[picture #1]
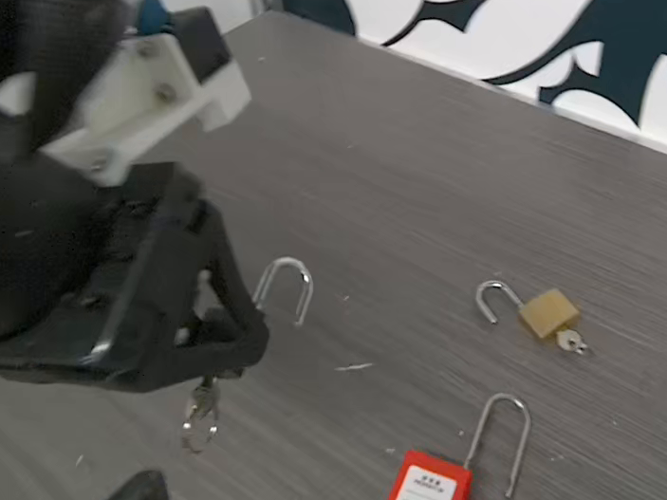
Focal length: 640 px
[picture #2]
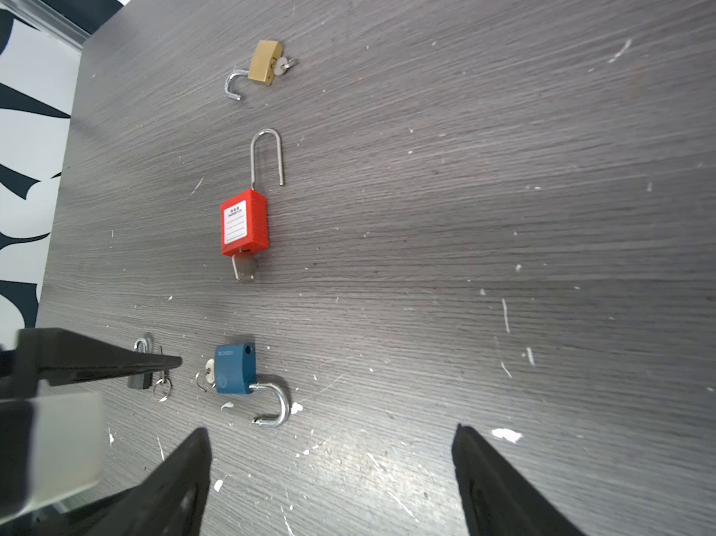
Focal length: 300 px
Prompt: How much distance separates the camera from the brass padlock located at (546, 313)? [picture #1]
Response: 438 mm

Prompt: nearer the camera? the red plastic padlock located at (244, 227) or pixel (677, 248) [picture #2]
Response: pixel (677, 248)

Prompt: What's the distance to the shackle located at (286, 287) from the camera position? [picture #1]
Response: 506 mm

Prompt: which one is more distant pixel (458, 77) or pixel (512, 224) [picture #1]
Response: pixel (458, 77)

